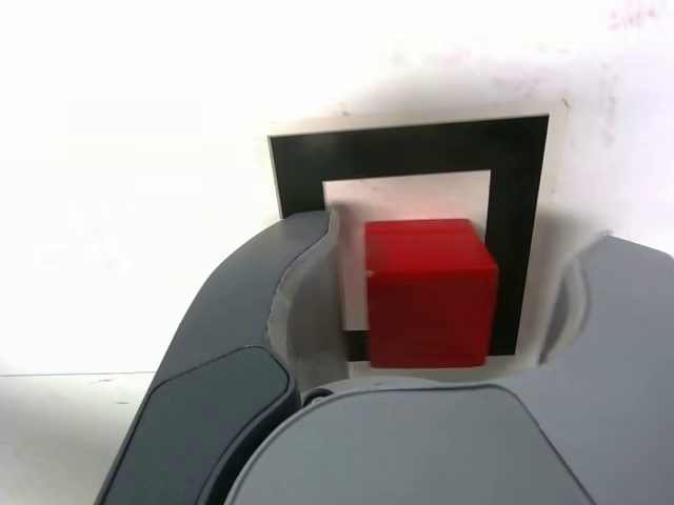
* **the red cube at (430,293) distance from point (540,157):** 3 in
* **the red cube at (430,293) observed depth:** 5 in
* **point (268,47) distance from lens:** 5 in
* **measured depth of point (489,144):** 6 in
